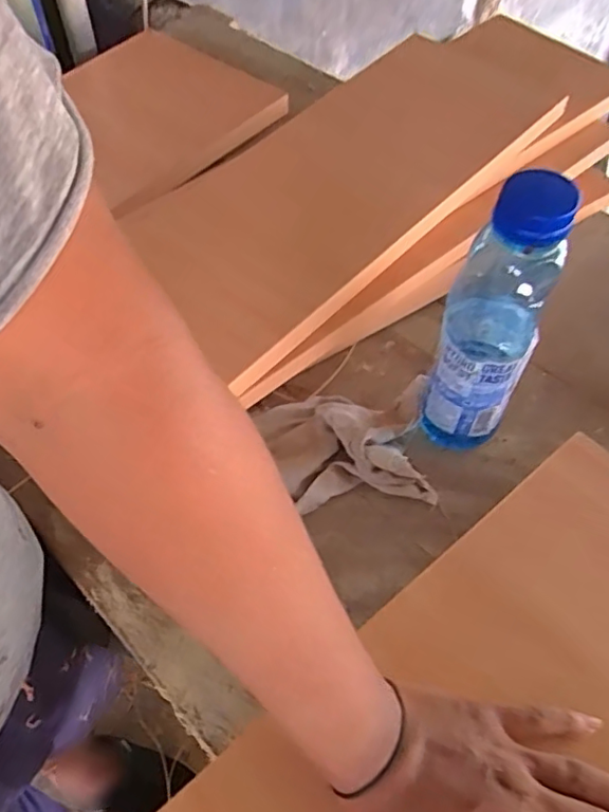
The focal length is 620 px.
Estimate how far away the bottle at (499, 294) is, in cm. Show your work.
Edge pixels: (543, 170), (448, 449)
Actual size ~ 19.6 cm
Size in pixels = sqrt((543 - 448)**2 + (449 - 170)**2) = 295 px
Distance = focal length * actual size / size in pixels = 620 * 19.6 / 295 = 41.2 cm
